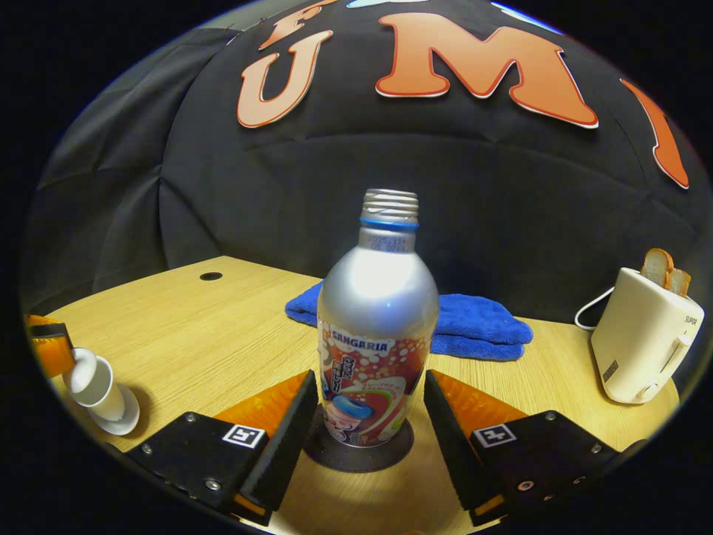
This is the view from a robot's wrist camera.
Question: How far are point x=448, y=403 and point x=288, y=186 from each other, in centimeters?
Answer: It's about 46.2 cm.

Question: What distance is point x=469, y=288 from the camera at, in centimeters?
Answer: I'd estimate 34.6 cm.

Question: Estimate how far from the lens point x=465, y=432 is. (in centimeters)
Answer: It's 6.9 cm away.

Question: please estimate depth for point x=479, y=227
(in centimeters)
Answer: It's about 30.2 cm away.

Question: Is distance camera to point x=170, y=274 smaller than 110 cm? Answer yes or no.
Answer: yes

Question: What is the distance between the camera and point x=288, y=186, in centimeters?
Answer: Close to 43.4 cm.

